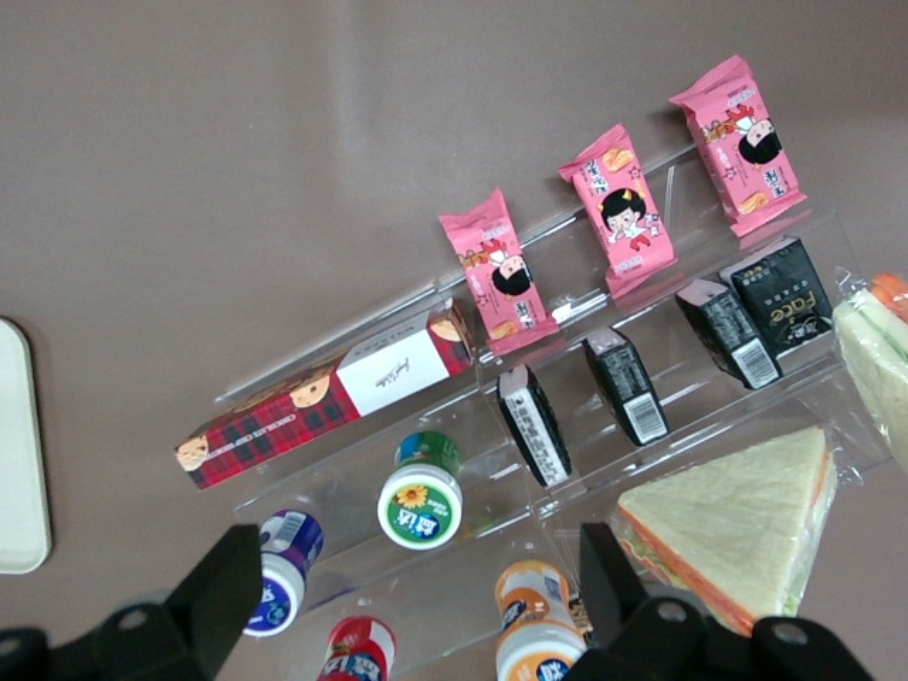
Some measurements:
Q1. How far to the side of the end effector does the sandwich at (727, 528) lie? [mm]
A1. It's 161mm to the right.

Q2. How far away from the viewer does the sandwich at (727, 528) sit? [mm]
A2. Looks like 310mm.

